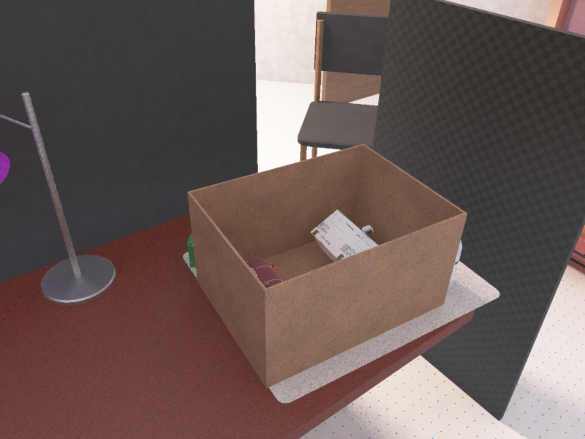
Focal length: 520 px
depth order the spot at 221,302 vs the spot at 259,164 - farther: spot at 259,164
depth order the spot at 124,308 vs the spot at 519,215 - farther: spot at 519,215
depth order the spot at 316,213 vs the spot at 222,312 - farther: spot at 316,213
depth of the spot at 379,233 (m): 1.153
the spot at 316,213 distance from the spot at 221,302 (m): 0.311
true distance the spot at 379,233 to the spot at 259,164 (m): 1.748
